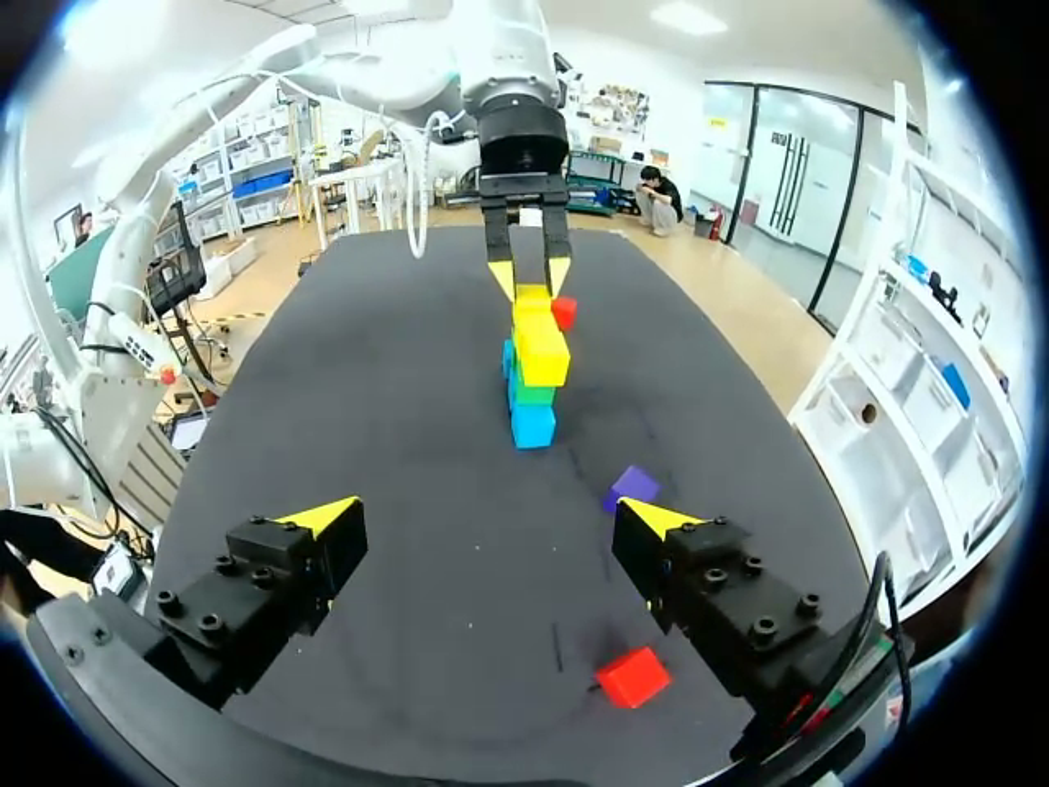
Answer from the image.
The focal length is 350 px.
The small matte blue cube at (533, 422) is roughly 0.035 m across.
From the lens, the purple cube at (635, 484) is about 0.232 m away.
The small matte blue cube at (533, 422) has a depth from the camera of 0.276 m.
